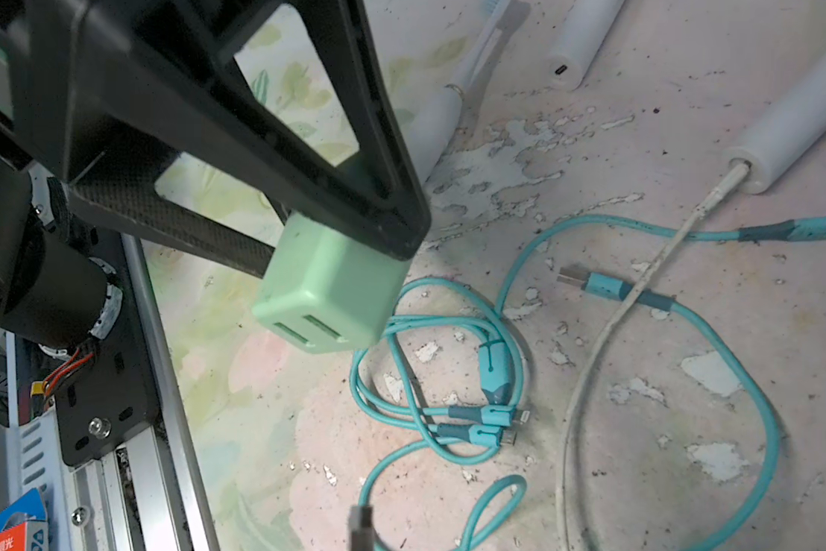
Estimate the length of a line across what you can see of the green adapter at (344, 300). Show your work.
Real size ≈ 4.1 cm
Edges: (267, 266), (387, 319)
Size in the image = √((387 - 267)² + (319 - 266)²) = 131 px
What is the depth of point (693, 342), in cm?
22.3
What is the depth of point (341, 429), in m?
0.268
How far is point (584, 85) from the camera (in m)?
0.286
